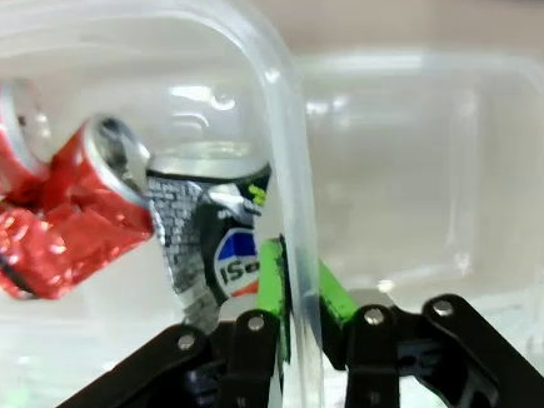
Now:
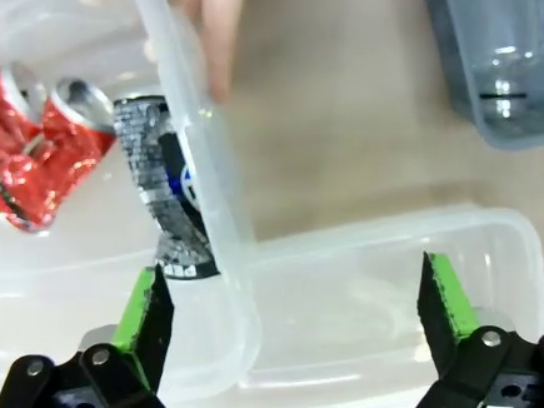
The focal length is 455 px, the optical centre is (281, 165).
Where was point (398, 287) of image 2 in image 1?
[382, 173]
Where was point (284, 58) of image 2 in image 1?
out of view
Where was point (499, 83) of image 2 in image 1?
out of view
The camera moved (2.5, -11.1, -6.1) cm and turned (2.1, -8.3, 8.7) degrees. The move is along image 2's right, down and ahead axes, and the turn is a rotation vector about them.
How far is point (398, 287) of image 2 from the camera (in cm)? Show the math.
Same point in image 1: (382, 173)
Lens distortion: too large to triangulate
Depth by eye ≈ 40.8 cm
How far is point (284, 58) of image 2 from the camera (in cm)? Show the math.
Same point in image 1: out of view, so can't triangulate
Depth by eye ≈ 39.0 cm
